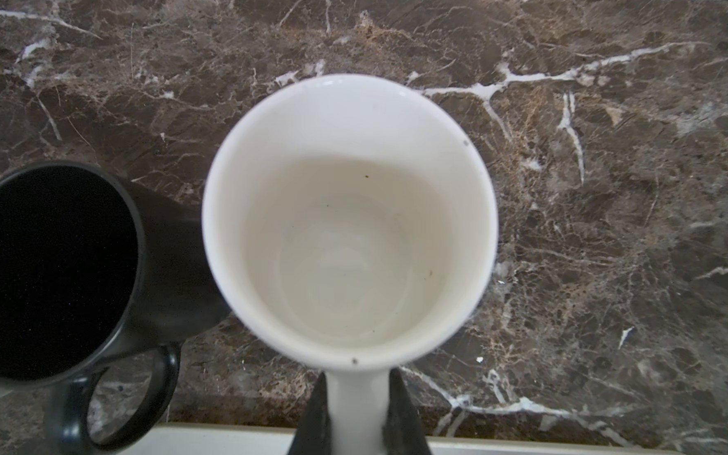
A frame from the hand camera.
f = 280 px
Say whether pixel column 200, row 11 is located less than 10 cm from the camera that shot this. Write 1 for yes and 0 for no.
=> 0
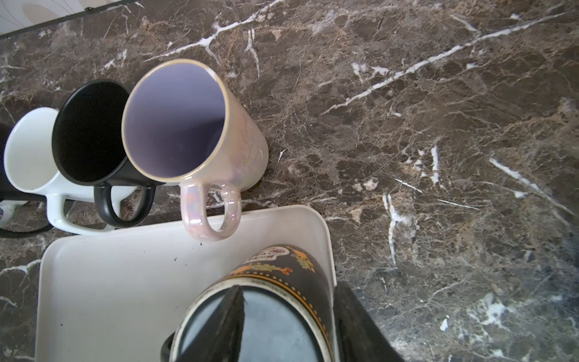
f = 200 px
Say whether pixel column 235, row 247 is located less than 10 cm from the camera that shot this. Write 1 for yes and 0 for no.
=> 0
